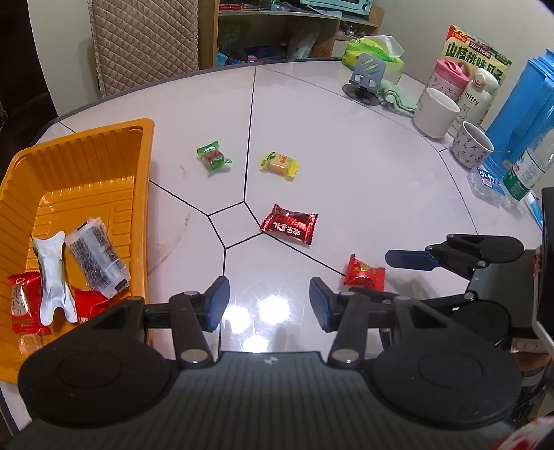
Question: please estimate depth for point (285, 165)
Report lengths in meters.
Answer: 0.315m

Question: please estimate depth for the orange tray located at (104, 159)
Report lengths in meters.
Answer: 0.260m

Question: please estimate depth for point (477, 225)
Report lengths in meters.
Answer: 0.327m

Question: please estimate depth for point (197, 302)
Report lengths in meters.
Answer: 0.102m

Question: please estimate depth for point (296, 298)
Report lengths in meters.
Answer: 0.238m

Question: please estimate depth for point (199, 235)
Report lengths in meters.
Answer: 0.262m

